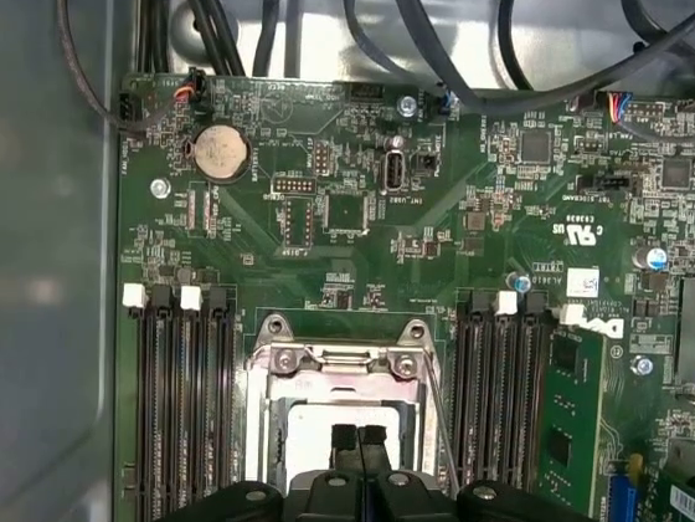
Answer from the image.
Distance of the surface at 305,76 from the lens? Round it. Spell it out.

Twenty centimetres

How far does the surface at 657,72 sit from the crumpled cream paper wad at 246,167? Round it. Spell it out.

Not in this picture

Could you check which is nearer to the camera, the surface at 231,291 or the surface at 340,501?

The surface at 340,501

Give the depth of the green circuit board at 310,250 relative to the camera. Round it. Spell it out.

Nineteen centimetres

